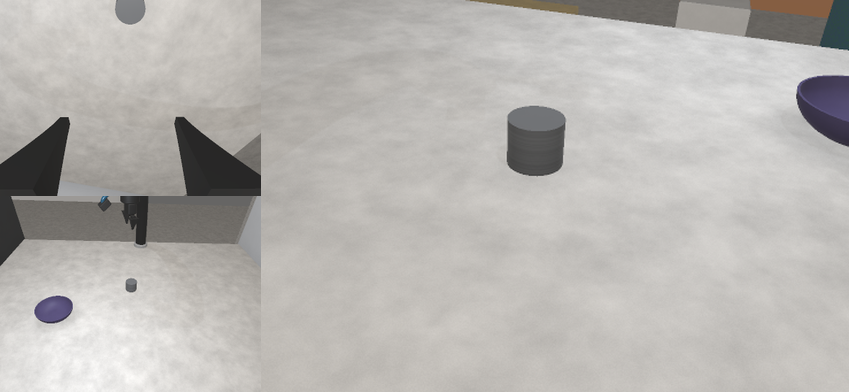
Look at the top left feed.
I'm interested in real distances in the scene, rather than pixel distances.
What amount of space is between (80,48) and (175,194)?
0.81 metres

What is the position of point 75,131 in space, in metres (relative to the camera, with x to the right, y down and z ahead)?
(-0.179, 0.106, 0.632)

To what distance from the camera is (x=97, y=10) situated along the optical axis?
0.38 metres

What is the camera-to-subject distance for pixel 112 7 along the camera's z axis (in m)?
0.38

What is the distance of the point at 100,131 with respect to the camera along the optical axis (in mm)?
636

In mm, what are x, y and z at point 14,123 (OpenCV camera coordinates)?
(-365, 78, 604)

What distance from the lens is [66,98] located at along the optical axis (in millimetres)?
539

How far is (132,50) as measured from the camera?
1.451 feet

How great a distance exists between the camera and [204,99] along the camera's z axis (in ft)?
1.79

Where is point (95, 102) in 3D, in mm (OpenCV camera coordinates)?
(-99, 11, 549)

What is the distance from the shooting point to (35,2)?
368 mm

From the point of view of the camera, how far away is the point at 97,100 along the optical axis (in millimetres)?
544

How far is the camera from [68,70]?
47.6 cm
